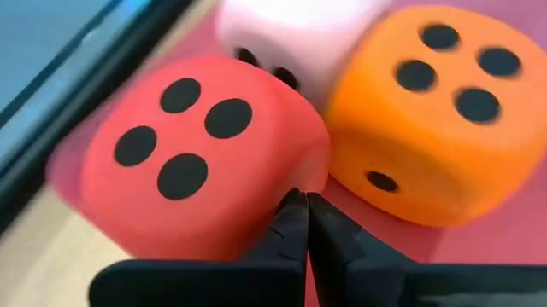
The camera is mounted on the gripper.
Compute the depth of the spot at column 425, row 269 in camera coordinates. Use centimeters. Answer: ~3.5 centimeters
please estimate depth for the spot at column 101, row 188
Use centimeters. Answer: ~10.2 centimeters
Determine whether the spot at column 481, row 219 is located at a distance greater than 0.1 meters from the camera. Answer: Yes
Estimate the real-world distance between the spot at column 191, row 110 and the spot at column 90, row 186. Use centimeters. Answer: ~4.7 centimeters
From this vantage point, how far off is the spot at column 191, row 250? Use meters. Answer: ~0.090 meters
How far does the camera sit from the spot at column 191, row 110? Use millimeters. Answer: ~108 millimeters
